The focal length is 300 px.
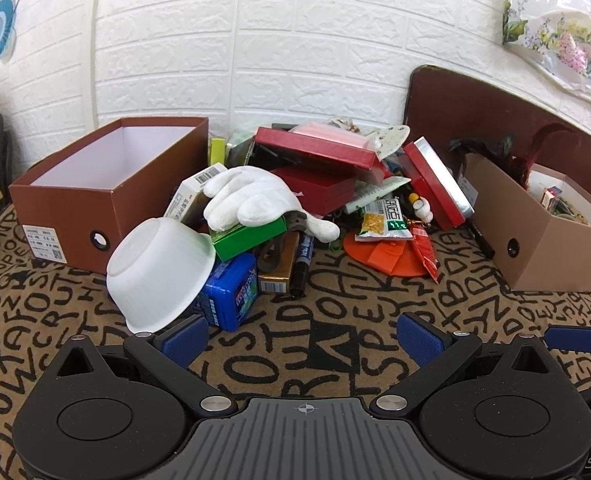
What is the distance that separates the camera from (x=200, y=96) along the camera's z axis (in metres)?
0.494

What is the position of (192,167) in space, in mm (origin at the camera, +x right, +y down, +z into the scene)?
(-150, -106, 412)

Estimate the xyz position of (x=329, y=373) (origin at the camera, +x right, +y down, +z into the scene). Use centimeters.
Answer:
(2.6, 10.5, 21.7)

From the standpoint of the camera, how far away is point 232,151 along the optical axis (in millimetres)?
393

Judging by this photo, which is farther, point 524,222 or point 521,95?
point 521,95

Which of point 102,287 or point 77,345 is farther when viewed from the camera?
point 102,287

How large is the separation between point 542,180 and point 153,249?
68.8 centimetres

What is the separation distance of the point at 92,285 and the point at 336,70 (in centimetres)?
48.7

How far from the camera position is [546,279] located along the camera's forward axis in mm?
296

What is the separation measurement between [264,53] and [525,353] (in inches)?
21.25

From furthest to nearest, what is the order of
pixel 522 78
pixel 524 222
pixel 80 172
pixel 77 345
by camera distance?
pixel 522 78, pixel 80 172, pixel 524 222, pixel 77 345

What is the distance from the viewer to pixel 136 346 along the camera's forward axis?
0.080m

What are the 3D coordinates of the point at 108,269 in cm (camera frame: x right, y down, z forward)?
(-15.7, 2.4, 21.5)

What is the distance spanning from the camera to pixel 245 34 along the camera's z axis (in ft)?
1.404

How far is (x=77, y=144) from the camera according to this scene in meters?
0.345

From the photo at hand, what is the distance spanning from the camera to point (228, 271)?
23.4 centimetres

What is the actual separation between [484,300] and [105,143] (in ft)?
1.988

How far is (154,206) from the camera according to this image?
311mm

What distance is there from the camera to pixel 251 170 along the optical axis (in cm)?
27.9

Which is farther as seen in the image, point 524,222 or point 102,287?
point 524,222

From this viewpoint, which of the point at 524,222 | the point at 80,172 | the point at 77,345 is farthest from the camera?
the point at 80,172

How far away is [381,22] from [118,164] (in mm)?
523

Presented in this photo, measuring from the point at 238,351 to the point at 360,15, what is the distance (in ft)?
1.726
